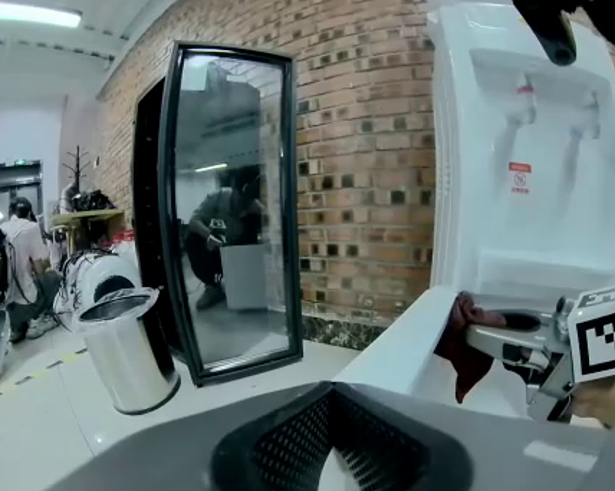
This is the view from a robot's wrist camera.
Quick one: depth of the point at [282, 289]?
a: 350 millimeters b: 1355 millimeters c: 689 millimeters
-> c
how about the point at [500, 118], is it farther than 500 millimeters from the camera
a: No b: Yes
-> a
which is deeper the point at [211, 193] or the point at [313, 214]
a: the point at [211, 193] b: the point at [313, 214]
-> b
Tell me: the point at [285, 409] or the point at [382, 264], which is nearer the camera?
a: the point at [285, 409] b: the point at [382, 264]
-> a
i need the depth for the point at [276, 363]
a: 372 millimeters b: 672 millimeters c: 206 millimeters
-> b
